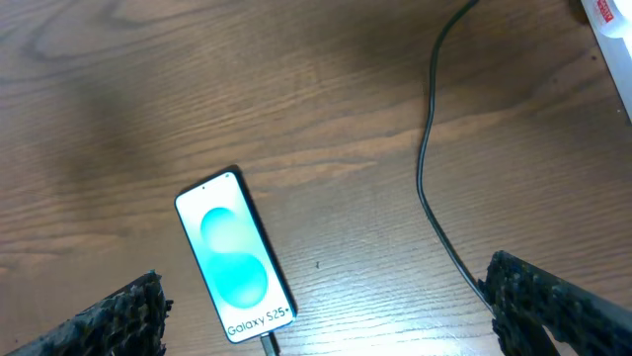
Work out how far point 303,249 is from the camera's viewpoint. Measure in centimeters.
30.6
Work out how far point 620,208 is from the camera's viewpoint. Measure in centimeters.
25.3
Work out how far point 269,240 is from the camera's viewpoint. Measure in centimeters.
31.4
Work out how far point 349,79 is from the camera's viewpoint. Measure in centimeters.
30.4
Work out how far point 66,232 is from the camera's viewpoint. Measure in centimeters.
36.4
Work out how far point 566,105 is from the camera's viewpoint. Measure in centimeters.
26.4
